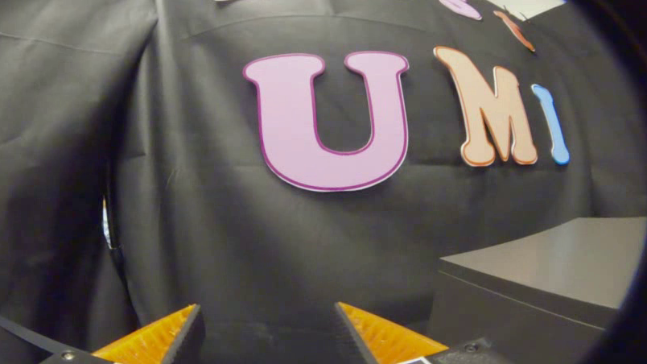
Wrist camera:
Depth of the black cloth wall at <233, 225> from the viewer, in mm? Return JSON.

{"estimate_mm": 277}

How far apart, point to point, are the point at <228, 191> and the black cloth wall at <233, 225>, in mm? Return JSON.

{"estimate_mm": 44}

need distance the point at <247, 229> to the point at <389, 246>
I need it in mm. Return JSON.

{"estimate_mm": 160}

